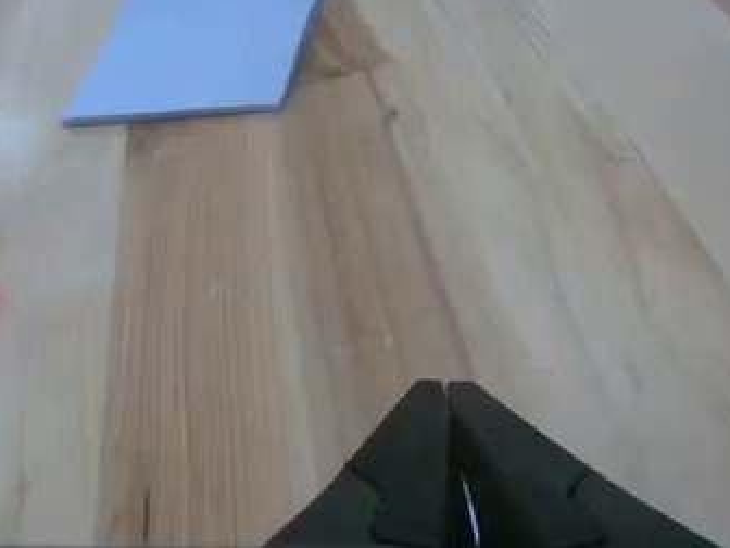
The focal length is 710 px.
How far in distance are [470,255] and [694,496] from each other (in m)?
0.067

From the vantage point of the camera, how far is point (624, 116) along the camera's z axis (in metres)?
0.175

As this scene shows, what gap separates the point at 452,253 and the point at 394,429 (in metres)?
0.078

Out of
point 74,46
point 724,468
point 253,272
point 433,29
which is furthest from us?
point 74,46

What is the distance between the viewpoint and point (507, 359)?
0.138 metres

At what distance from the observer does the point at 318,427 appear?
13.7 centimetres

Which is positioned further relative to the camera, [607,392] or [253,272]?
[253,272]

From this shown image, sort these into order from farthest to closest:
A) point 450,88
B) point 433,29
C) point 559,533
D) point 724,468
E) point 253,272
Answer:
point 433,29, point 450,88, point 253,272, point 724,468, point 559,533

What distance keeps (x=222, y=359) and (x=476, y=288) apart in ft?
0.187

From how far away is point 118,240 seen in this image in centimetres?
18.6

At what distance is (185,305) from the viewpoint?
16.5cm

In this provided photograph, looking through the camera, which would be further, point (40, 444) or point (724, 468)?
point (40, 444)

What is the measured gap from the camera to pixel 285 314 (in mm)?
157

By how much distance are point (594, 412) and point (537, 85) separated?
0.098 metres

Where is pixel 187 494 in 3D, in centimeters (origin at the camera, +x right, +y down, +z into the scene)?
(-3.4, 4.2, 13.4)

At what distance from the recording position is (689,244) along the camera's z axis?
146 mm

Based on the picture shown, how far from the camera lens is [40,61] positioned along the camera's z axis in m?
0.258

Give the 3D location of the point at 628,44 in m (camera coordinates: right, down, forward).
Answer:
(0.073, -0.063, 0.193)

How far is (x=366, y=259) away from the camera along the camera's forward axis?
0.162m

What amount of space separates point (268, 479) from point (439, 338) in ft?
0.144

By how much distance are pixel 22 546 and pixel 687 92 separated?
18.1cm

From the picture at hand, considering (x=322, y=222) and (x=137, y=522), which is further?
(x=322, y=222)

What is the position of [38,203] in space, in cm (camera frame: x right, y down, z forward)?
(-9.4, -2.0, 20.4)
